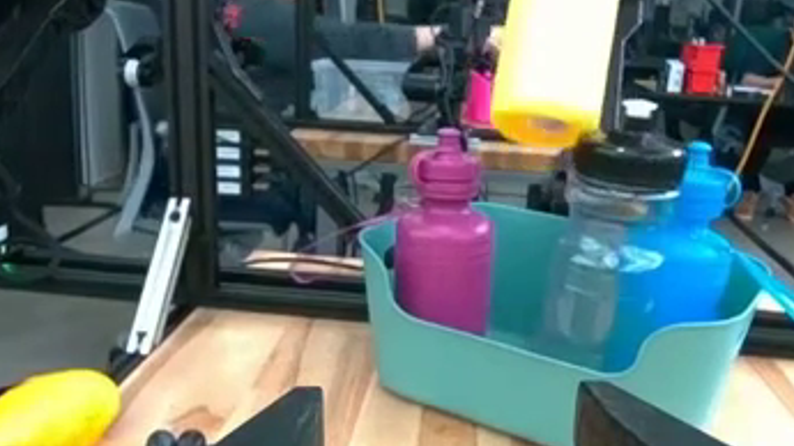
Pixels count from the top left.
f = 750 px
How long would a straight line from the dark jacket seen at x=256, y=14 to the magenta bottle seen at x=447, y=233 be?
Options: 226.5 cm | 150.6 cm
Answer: 150.6 cm
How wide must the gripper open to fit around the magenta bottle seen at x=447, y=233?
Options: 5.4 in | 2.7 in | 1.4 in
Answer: 2.7 in
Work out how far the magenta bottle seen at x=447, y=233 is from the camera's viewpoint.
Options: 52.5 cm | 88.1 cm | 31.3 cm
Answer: 52.5 cm
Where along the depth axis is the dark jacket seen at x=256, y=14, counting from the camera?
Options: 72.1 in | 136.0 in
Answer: 72.1 in
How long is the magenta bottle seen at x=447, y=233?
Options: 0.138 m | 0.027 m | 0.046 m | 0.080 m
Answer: 0.138 m
